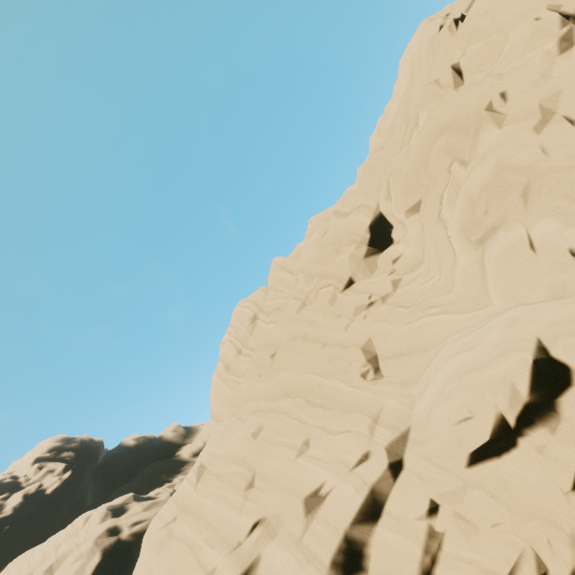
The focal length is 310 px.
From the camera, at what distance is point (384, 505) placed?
9.58 m

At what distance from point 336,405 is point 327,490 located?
11.1 feet

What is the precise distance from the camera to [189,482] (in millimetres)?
13967

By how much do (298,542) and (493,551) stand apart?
17.5 ft

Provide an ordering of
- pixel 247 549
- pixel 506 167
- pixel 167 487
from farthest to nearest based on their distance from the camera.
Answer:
pixel 167 487 > pixel 506 167 > pixel 247 549

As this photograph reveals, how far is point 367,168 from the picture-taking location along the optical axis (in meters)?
20.1

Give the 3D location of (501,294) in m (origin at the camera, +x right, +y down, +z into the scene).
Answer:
(7.46, 0.25, 10.64)

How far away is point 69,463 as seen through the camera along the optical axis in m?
65.3

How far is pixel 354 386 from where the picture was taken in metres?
13.4

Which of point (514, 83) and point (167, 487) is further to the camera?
point (167, 487)

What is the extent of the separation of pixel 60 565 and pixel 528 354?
2388 inches

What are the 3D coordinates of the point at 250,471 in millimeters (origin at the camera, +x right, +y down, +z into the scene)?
(-1509, 7490, 12337)

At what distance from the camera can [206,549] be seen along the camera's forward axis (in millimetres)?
10343

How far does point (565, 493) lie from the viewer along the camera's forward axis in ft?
23.8

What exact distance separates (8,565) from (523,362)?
2921 inches

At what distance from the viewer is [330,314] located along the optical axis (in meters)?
18.2

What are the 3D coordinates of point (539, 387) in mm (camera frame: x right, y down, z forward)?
(6375, 2530, 7717)

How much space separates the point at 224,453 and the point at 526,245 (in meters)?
14.7

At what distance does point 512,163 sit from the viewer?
1026 cm

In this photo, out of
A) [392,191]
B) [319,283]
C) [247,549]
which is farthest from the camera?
[319,283]

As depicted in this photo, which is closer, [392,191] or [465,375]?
[465,375]

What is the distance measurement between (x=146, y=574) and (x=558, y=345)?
52.8 feet

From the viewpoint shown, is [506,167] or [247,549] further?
[506,167]
